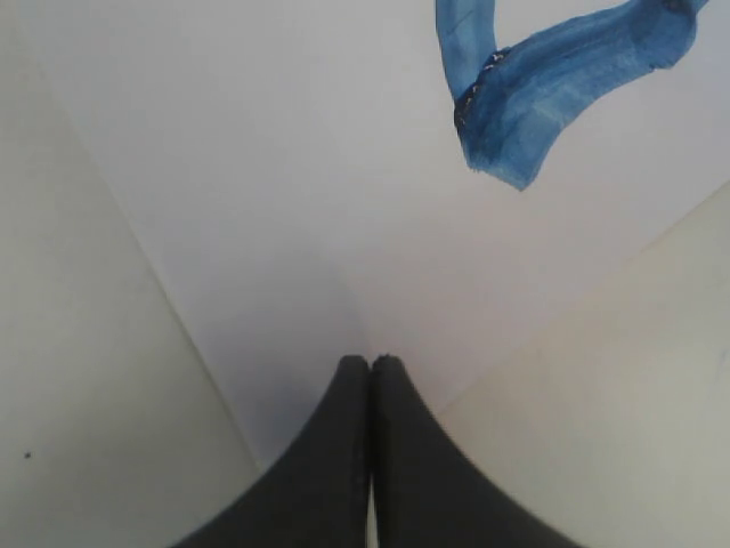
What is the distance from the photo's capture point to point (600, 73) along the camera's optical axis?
0.647 feet

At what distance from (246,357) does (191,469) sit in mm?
24

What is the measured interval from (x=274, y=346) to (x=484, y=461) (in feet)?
0.208

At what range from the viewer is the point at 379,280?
0.140 metres

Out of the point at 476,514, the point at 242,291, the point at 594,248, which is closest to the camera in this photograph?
the point at 476,514

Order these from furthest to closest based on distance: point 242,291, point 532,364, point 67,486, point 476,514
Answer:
point 532,364
point 242,291
point 67,486
point 476,514

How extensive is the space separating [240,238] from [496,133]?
88mm

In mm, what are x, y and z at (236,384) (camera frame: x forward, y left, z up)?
(118, 27, -28)

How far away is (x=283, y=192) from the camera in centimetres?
13.3

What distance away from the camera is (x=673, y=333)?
0.190 m

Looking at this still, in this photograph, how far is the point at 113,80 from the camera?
12.0cm

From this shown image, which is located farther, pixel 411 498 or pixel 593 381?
pixel 593 381

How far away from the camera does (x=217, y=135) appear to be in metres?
0.128

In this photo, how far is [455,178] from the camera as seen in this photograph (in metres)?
0.160

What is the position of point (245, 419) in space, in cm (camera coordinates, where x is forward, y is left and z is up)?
(11.8, 2.4, -3.6)

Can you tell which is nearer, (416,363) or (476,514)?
(476,514)

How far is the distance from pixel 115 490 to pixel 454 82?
13.3cm

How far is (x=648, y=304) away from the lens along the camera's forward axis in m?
0.187

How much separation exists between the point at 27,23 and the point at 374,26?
85 mm

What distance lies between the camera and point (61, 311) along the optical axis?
10.6 cm

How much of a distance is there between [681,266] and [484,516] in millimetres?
169

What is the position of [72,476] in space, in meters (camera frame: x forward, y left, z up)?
(0.101, 0.052, -0.041)

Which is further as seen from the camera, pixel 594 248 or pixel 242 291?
pixel 594 248
